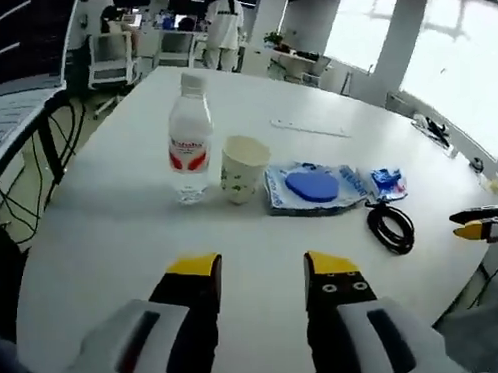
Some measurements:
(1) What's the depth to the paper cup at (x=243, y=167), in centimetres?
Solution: 26.3 centimetres.
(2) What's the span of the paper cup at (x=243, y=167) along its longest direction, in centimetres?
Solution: 10.0 centimetres.
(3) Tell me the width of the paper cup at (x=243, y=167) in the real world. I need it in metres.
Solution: 0.056 metres.
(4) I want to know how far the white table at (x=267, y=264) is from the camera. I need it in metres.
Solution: 0.238 metres.
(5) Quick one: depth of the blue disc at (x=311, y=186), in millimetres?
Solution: 367 millimetres.
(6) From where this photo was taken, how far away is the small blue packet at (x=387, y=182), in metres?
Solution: 0.435 metres.
